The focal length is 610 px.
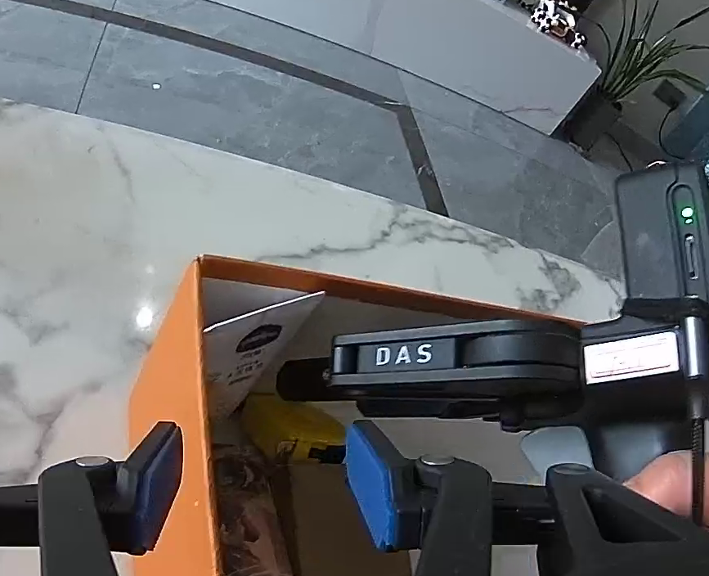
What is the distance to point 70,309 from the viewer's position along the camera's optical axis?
28.6 cm

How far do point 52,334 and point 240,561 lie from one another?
14.5 cm

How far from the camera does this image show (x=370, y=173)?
121.3 cm

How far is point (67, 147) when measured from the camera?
34.9 cm

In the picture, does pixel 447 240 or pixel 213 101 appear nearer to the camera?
pixel 447 240

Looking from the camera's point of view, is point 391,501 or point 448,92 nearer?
point 391,501

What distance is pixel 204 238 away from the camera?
1.185 feet

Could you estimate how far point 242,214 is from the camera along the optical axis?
1.280 ft

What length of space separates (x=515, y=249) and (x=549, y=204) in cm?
109.4

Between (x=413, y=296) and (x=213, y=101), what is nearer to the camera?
(x=413, y=296)

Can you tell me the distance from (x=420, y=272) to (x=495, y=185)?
1068mm

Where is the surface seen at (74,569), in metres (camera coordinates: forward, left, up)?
(0.064, 0.033, -0.035)

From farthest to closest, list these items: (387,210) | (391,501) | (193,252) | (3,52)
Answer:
1. (3,52)
2. (387,210)
3. (193,252)
4. (391,501)

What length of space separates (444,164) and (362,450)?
4.305ft

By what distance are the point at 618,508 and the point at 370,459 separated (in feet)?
0.16

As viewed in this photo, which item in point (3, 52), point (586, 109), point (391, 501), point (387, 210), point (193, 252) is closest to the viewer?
point (391, 501)

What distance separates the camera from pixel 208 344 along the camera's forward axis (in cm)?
19.7

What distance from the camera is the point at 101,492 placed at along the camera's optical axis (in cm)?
9.0

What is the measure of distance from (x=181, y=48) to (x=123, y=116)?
294 mm

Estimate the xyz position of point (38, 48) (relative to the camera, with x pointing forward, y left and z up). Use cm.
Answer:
(97.2, 57.6, 45.5)

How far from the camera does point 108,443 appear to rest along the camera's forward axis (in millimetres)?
256

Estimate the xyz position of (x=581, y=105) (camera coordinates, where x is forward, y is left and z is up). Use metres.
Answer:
(1.821, -0.745, 0.577)

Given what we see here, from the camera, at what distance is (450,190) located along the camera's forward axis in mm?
1325
